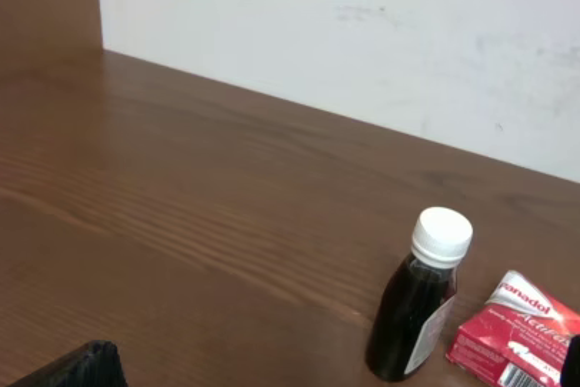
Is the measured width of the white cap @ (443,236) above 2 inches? no
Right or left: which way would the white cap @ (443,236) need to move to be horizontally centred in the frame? left
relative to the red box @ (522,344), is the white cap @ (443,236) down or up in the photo up
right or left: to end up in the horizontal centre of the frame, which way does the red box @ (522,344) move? left
